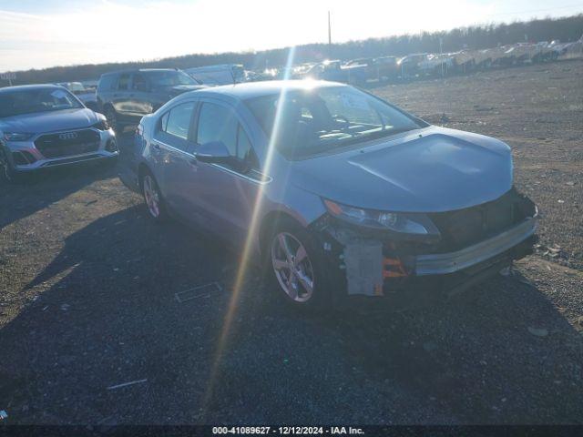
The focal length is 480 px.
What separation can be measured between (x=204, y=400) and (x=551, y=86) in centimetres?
2133

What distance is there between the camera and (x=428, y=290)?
10.6ft

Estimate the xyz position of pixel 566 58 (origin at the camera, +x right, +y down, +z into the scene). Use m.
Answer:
(21.16, -12.32, 37.19)

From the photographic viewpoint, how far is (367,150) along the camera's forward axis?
4.05 metres

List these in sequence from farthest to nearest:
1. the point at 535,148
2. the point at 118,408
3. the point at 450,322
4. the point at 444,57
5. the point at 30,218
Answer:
1. the point at 444,57
2. the point at 535,148
3. the point at 30,218
4. the point at 450,322
5. the point at 118,408

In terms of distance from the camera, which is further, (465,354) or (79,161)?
(79,161)

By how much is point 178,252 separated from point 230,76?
15821 mm

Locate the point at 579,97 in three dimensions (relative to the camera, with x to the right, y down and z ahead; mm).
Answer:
(9385, -3929, 15711)

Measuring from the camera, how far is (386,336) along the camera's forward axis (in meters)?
3.56

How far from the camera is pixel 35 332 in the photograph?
13.3ft

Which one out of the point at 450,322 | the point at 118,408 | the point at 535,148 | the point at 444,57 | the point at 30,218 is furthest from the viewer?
the point at 444,57

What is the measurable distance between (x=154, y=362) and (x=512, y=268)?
3.19 metres

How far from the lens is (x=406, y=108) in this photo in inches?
708

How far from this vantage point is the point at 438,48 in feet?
234

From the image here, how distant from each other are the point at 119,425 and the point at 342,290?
1664 mm

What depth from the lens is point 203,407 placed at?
2.99 metres

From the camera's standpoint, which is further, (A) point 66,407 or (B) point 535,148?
(B) point 535,148

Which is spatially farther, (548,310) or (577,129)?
(577,129)

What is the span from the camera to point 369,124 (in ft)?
15.9

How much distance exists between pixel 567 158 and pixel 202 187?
253 inches

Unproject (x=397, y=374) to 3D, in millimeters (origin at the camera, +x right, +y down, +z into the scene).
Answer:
(690, 1016, 3139)

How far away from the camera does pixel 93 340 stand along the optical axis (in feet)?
12.6

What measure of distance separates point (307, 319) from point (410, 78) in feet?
117
